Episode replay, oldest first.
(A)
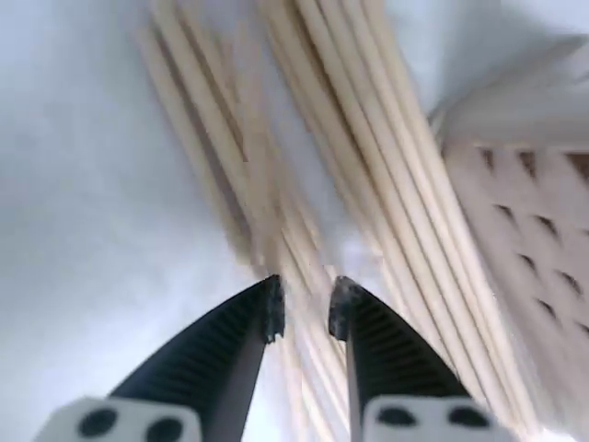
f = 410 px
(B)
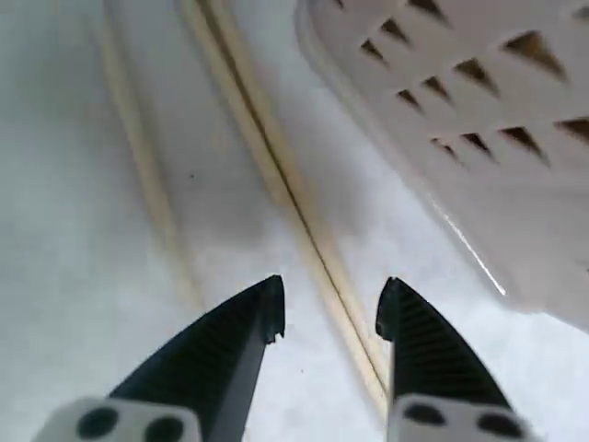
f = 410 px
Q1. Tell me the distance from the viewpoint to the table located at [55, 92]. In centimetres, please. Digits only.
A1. 13.6

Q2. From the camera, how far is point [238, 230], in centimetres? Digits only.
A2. 15.1

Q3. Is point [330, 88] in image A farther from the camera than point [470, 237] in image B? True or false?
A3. False

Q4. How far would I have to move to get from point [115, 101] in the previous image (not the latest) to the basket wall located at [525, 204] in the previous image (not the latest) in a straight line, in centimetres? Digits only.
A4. 11.7

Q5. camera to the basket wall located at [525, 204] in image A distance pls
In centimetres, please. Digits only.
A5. 10.3

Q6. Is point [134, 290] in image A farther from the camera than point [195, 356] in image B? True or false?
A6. True

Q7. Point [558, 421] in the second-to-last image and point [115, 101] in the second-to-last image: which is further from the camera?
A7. point [558, 421] in the second-to-last image

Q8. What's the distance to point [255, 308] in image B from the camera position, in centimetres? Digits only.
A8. 11.8

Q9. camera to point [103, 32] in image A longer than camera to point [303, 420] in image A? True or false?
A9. False

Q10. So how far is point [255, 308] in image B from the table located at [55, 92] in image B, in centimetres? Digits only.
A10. 9.6

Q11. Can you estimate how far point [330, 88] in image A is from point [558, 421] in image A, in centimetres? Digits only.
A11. 15.1

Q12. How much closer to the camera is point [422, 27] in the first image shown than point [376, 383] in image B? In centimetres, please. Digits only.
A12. 3.4

